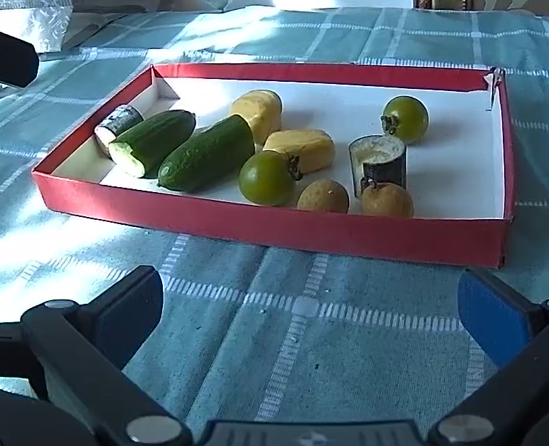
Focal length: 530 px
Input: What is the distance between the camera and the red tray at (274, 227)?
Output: 12.0 in
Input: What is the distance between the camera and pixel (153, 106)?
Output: 19.0 in
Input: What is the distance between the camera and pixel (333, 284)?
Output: 11.4 in
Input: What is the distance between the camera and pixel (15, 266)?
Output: 12.9 in
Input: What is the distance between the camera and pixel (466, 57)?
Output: 19.7 in
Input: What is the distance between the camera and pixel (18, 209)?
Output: 14.8 in
